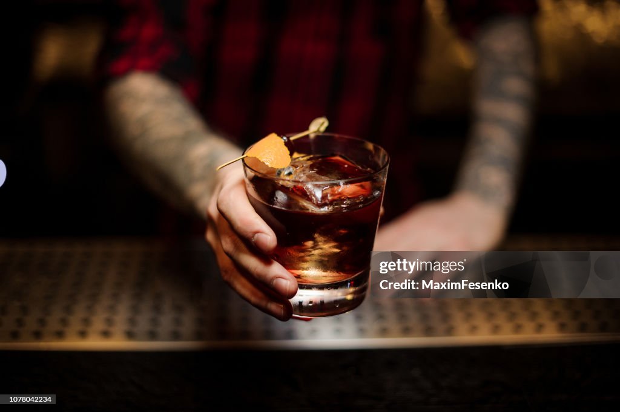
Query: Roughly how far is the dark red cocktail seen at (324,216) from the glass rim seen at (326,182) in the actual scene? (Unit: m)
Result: I'd say 0.028m.
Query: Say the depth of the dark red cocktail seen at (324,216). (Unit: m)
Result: Its depth is about 0.465m.
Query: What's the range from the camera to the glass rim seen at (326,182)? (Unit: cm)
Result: Somewhere near 44.5cm.
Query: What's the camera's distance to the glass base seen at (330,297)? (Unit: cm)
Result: It's roughly 49.2cm from the lens.
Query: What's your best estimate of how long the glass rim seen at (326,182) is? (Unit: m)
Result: Looks like 0.089m.
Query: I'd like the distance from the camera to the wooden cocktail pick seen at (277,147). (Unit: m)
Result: Maybe 0.472m.
